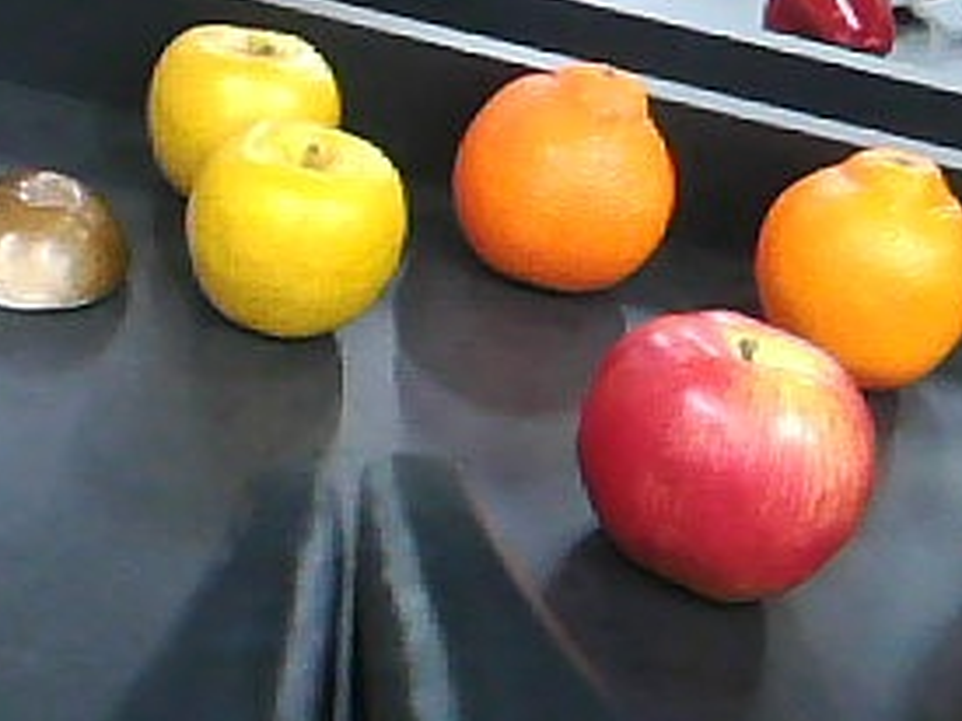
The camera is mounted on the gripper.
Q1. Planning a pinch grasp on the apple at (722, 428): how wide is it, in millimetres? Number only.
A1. 94

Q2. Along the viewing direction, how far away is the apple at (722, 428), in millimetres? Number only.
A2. 536

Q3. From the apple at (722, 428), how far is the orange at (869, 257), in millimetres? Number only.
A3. 190

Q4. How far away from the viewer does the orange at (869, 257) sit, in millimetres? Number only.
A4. 695

